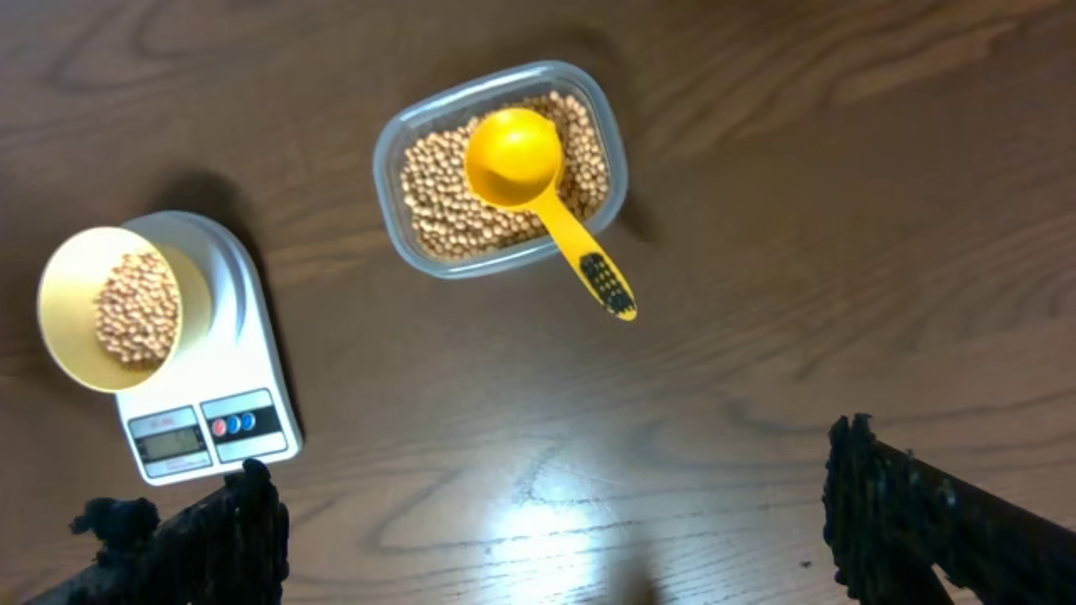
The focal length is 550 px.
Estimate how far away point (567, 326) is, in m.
0.416
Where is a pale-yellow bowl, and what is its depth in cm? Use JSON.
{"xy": [88, 257], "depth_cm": 40.8}
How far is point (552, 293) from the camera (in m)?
0.418
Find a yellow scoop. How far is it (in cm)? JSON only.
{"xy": [513, 165], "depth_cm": 36.3}
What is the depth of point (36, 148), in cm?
49.5
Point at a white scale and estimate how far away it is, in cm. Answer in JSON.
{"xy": [207, 419], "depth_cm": 45.0}
